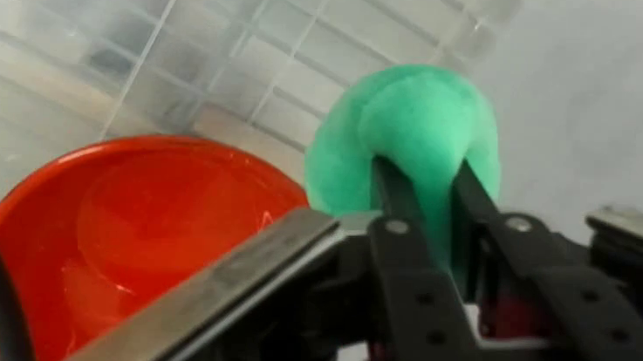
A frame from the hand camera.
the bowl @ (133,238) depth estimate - 324 mm.
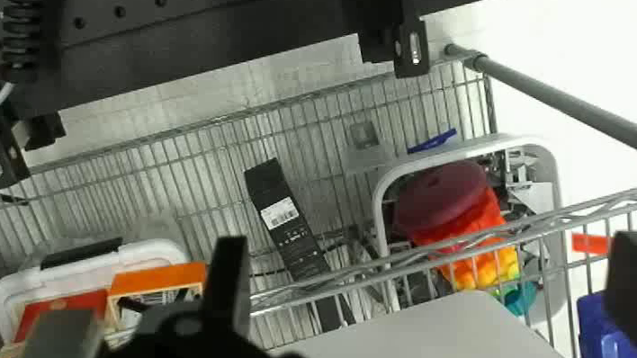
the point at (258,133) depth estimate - 1246 mm.
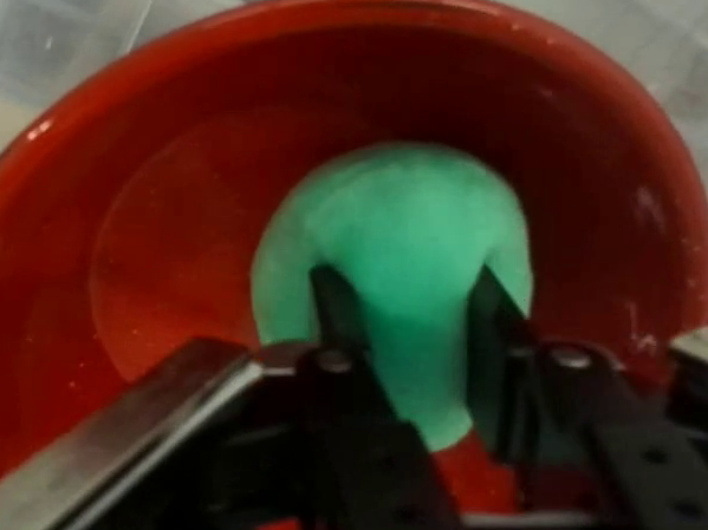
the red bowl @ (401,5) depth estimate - 129 mm.
